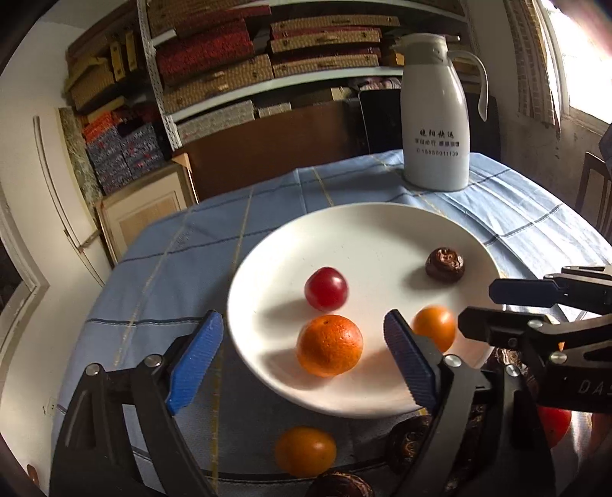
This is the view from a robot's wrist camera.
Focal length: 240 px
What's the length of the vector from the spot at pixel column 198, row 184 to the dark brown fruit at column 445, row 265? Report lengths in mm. 1134 mm
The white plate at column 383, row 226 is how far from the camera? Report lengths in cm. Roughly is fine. 29 cm
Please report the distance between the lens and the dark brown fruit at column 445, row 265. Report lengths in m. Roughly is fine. 0.19 m
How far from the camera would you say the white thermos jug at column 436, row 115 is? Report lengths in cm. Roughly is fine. 30 cm
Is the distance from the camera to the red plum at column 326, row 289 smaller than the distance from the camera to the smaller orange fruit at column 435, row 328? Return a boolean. false
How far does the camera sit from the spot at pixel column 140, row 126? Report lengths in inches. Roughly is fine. 38 in
